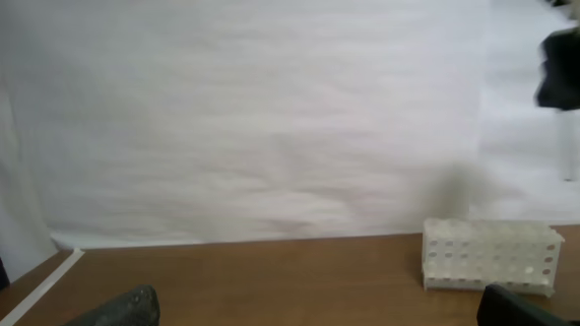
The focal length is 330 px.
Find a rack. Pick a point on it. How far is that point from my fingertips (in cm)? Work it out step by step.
Where the fingertips would meet: pixel (316, 305), depth ≈ 9.6 cm
Rack: pixel (490, 257), depth ≈ 48.4 cm
Forward = object depth - fingertip depth = 48.4 - 9.6 = 38.8 cm
Right of the fingertips ≈ 25.8 cm
Down from the fingertips ≈ 7.3 cm
Straight-line distance = √(forward² + right² + down²) = √(38.8² + 25.8² + 7.3²) = 47.2 cm
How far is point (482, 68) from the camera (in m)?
0.587
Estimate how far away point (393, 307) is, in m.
0.471
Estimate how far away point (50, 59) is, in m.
0.606
